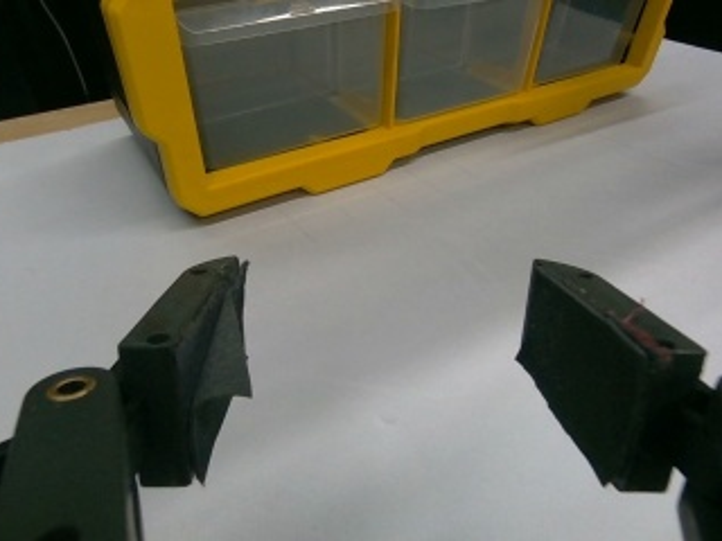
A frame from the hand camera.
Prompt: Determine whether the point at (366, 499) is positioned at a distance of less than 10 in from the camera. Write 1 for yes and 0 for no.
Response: 1

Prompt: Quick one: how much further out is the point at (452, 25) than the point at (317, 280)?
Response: 2.3 in

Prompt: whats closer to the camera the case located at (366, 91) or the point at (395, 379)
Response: The point at (395, 379)

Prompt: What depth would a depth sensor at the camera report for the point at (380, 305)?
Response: 8.7 in

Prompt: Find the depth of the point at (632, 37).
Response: 15.5 in

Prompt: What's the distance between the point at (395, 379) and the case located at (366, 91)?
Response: 6.9 in

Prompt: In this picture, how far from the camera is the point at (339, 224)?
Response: 10.6 in

